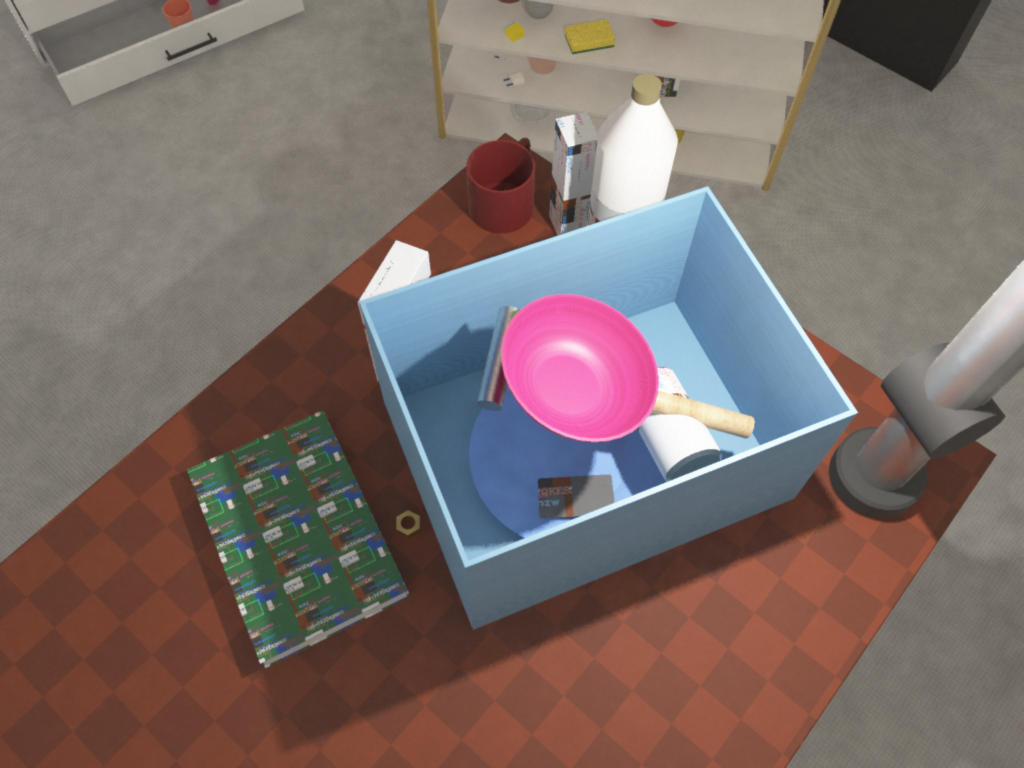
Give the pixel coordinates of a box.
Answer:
(572,172)

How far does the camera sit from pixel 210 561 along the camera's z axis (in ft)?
3.390

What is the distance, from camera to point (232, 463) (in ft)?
3.490

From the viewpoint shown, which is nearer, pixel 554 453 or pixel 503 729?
pixel 503 729

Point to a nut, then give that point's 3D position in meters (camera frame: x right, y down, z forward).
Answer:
(405, 517), at (-0.121, 0.151, 1.049)

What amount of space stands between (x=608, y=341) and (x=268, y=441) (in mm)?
414

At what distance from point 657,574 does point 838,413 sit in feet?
0.891

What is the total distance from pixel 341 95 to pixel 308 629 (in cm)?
184.7

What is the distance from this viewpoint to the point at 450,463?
1.089 m

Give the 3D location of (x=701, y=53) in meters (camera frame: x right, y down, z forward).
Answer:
(0.435, -0.759, 2.122)

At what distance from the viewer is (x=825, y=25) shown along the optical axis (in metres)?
1.888

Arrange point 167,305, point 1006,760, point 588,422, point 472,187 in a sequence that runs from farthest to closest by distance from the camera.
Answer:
point 167,305
point 1006,760
point 472,187
point 588,422

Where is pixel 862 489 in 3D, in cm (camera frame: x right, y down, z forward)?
(39.5, 11.9, 104.2)

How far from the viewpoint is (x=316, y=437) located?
1.080 metres

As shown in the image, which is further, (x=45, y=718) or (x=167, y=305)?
(x=167, y=305)

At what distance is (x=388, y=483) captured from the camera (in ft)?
3.541

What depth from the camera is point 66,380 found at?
6.761 feet

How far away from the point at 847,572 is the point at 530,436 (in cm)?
38.8

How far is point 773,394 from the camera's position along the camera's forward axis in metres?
1.023
